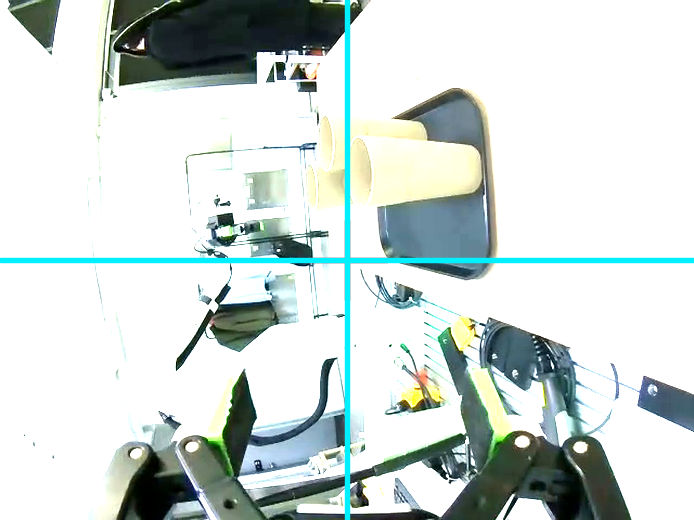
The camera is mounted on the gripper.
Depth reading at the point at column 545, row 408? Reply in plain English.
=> The camera is 1.7 ft from the point at column 545, row 408.
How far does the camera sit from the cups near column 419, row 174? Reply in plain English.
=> Maybe 1.4 ft.
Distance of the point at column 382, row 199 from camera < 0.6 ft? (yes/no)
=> No
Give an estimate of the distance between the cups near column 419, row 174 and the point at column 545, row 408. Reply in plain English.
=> It comes to 1.3 ft.
